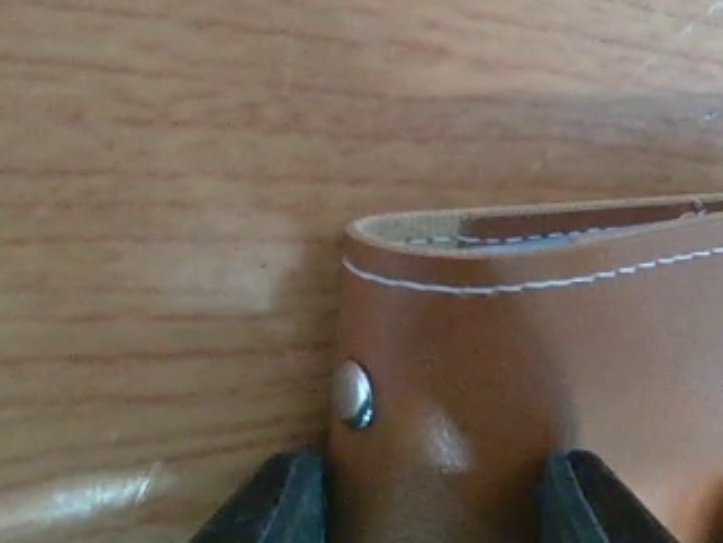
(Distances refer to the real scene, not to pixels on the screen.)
Pixel x=210, y=91 lies at a distance from pixel x=221, y=14 of about 0.7 cm.
The distance between the lens and pixel x=91, y=442 is 8.5 cm.
Seen from the camera, pixel x=210, y=91 lies at a depth of 7.8 cm.
From the viewpoint of this photo, pixel x=48, y=503 is 8.6 cm away.
From the lens, pixel x=59, y=350 is about 8.0 cm away.
Pixel x=555, y=298 is at a depth of 8.5 cm.
